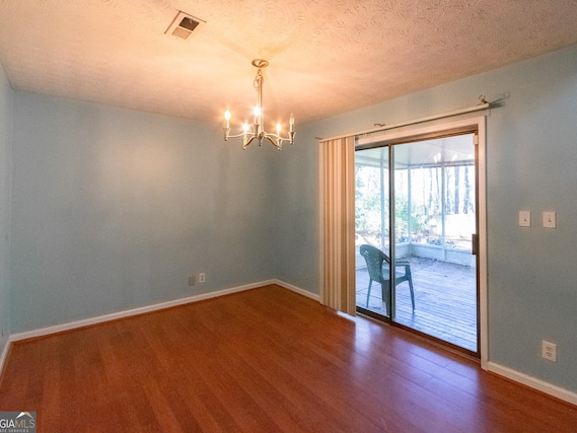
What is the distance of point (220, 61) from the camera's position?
222cm

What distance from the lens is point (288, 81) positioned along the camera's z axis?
2.61m

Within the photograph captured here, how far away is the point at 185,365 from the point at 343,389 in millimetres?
1309

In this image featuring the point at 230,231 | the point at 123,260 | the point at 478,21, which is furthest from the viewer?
the point at 230,231

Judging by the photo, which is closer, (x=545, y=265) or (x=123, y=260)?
(x=545, y=265)

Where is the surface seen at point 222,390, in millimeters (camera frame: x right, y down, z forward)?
(-476, 1269, 2144)

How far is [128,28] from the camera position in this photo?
5.98 ft

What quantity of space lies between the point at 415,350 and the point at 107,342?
2929 millimetres

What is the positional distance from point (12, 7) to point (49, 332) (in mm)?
2872

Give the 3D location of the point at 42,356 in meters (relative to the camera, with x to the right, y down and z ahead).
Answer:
(-2.16, 1.23, 2.63)

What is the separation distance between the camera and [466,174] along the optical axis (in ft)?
8.66

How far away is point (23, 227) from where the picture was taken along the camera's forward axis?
114 inches

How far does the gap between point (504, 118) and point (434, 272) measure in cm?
171

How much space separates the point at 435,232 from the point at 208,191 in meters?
2.86

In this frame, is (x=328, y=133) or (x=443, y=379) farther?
(x=328, y=133)

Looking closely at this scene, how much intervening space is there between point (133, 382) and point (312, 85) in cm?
287

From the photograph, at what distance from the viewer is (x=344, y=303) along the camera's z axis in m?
3.49

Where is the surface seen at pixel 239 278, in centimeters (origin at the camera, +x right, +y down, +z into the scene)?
(-72, 92, 437)

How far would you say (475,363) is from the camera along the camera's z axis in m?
2.45

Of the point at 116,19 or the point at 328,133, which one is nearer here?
the point at 116,19

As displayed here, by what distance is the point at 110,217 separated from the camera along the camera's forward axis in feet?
11.0

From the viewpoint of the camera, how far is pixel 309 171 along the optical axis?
4052mm

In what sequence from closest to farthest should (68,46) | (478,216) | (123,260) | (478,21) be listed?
(478,21)
(68,46)
(478,216)
(123,260)
